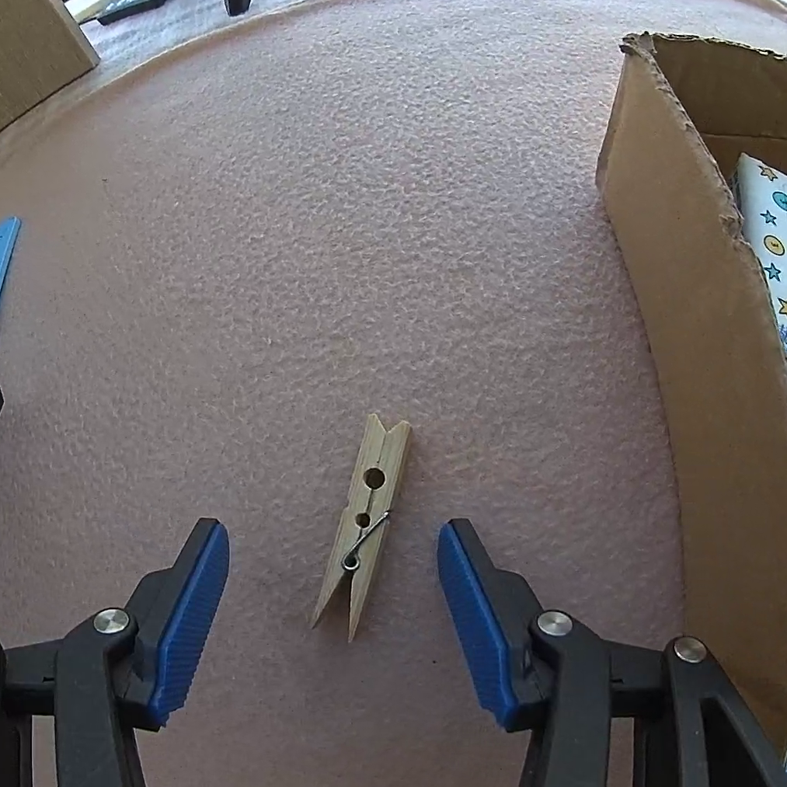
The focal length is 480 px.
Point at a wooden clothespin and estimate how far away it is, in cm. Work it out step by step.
Position in the image: (382, 454)
Endpoints: (339, 519), (385, 532)
Span in pixels = sqrt((385 - 339)**2 + (532 - 519)**2) = 48 px
Real span ~ 1.3 cm
Depth = focal length * real span / span in pixels = 480 * 1.3 / 48 = 13.0 cm
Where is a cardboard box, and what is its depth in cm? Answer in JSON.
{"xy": [719, 429], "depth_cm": 8.0}
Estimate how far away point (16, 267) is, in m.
0.203
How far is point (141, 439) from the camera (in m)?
0.156
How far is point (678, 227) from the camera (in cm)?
8.2
